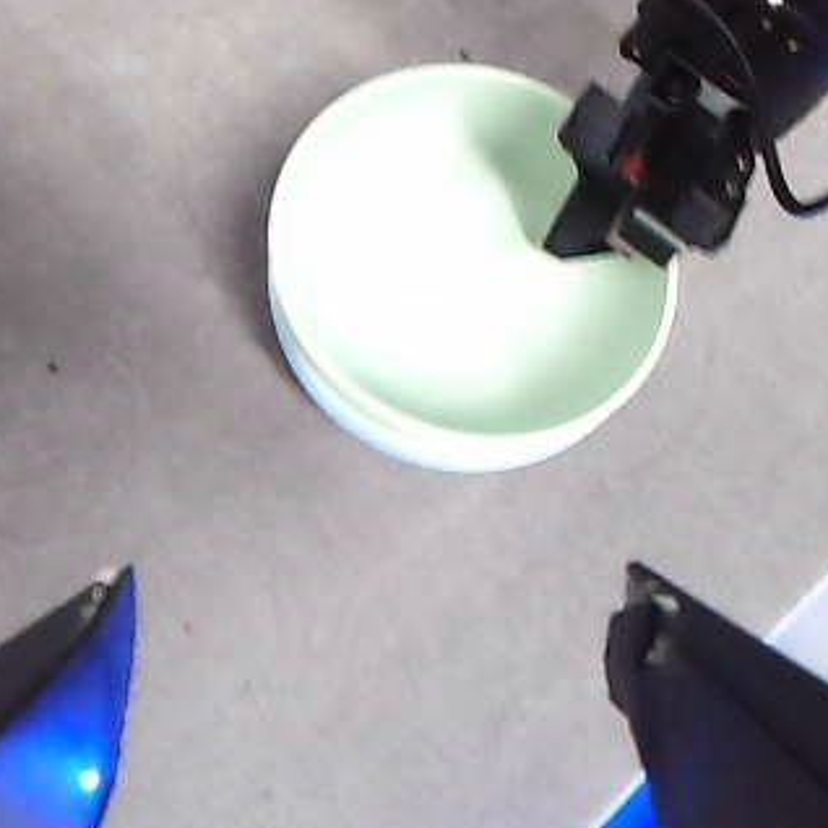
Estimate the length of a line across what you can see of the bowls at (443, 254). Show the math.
True size ≈ 14.7 cm
Endpoints: (340, 96), (568, 447)
Apparent size = √((568 - 340)² + (447 - 96)²) = 419 px
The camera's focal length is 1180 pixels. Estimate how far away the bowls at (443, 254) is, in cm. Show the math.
Depth = focal length × true size / apparent size = 1180 × 14.7 / 419 = 41.4 cm
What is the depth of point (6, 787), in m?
0.10
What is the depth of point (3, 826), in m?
0.10
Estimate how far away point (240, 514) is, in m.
0.44
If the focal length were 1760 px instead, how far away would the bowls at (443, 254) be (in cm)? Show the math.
Depth = focal length × true size / apparent size = 1760 × 14.7 / 419 = 61.7 cm
